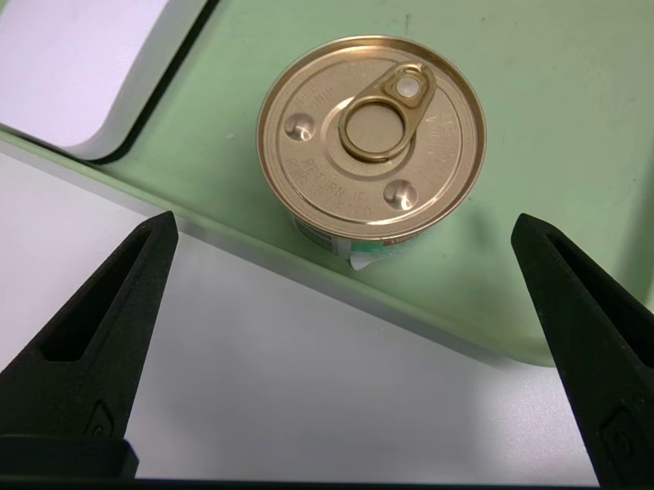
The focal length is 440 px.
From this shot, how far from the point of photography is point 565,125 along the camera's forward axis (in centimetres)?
16.6

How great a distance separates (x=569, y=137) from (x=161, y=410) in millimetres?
174

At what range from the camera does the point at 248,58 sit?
18.0cm

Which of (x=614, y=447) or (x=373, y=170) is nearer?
(x=614, y=447)

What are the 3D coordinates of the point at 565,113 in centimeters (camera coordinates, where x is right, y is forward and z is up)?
(8.8, 16.8, 4.9)

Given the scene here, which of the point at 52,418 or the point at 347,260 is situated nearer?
the point at 52,418

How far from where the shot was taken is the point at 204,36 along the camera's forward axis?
18.4 centimetres

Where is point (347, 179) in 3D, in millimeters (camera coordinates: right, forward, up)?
(6, 122, 18)

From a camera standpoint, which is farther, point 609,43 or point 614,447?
point 609,43

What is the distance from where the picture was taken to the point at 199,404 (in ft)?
0.481

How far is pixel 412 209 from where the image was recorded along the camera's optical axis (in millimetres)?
119

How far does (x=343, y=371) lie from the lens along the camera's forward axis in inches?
5.81

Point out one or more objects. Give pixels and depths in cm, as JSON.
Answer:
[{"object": "tin", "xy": [370, 136], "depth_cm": 12.3}]

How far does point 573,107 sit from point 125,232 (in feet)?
0.571

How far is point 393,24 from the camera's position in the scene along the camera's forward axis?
18.1 centimetres

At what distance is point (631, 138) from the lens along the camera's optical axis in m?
0.164

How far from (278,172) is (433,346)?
0.077 meters

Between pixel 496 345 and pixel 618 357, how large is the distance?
71 millimetres
